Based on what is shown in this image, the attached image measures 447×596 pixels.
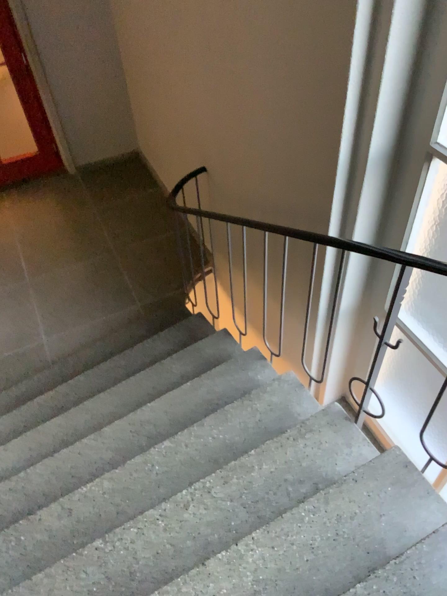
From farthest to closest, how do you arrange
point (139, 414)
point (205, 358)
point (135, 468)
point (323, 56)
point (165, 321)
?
1. point (165, 321)
2. point (205, 358)
3. point (139, 414)
4. point (135, 468)
5. point (323, 56)

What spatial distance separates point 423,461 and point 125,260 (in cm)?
267

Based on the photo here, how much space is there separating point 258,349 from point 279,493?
969 mm

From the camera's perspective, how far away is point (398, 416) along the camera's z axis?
3088 millimetres

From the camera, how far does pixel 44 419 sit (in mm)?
2805

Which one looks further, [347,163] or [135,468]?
[135,468]

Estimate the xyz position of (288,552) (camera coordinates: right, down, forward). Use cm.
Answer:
(21, 83, 159)

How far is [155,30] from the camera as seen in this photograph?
3.27m

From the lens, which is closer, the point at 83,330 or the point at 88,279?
the point at 83,330

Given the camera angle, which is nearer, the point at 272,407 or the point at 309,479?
the point at 309,479

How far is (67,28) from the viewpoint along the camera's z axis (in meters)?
4.15

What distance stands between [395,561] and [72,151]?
4.48 meters

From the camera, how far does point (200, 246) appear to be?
2998 millimetres

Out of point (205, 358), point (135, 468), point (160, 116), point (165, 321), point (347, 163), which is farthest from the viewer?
point (160, 116)

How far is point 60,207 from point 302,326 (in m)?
2.98

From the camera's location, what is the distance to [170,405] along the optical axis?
2547 millimetres

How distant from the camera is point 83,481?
2.20m

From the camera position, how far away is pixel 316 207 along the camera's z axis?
2168 millimetres

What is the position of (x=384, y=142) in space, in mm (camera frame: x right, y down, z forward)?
(588, -544, 1813)

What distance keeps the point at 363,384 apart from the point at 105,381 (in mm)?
1645

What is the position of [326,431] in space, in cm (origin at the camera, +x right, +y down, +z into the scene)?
(42, 56, 202)

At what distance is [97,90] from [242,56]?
275 cm

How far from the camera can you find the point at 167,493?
2.04 metres
